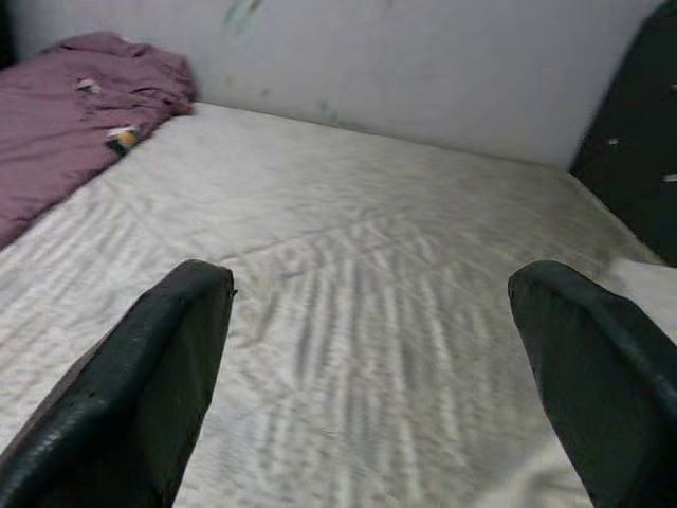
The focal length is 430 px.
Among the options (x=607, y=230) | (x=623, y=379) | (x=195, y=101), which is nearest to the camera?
(x=623, y=379)

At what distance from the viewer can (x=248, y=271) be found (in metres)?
0.697

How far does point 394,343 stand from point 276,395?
0.622 feet

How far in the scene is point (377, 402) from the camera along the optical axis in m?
0.528

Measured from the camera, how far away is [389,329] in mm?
641

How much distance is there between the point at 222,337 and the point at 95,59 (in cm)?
139.8

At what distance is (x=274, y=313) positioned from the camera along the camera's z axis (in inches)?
24.70

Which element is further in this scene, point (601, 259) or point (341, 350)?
point (601, 259)

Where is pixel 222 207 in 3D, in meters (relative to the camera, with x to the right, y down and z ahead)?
(-0.232, -0.080, 0.851)

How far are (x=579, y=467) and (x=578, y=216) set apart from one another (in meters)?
1.196

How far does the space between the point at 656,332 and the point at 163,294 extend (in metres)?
0.080

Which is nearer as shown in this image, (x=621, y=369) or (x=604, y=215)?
(x=621, y=369)

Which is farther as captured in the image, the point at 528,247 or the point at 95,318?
the point at 528,247

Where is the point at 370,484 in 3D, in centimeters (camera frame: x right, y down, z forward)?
(3.2, 24.2, 44.2)

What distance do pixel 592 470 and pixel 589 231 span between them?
1133 mm

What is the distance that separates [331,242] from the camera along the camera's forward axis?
0.811 m

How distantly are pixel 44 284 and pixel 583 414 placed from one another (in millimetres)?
694

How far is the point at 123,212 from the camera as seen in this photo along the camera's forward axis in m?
0.781

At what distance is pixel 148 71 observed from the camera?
1.219 meters

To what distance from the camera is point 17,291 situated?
581 millimetres

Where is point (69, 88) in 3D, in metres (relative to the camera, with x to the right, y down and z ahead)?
(-0.693, -0.408, 1.099)

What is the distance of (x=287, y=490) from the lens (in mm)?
422

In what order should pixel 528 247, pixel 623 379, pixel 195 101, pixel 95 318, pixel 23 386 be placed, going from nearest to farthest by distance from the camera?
pixel 623 379, pixel 23 386, pixel 95 318, pixel 528 247, pixel 195 101
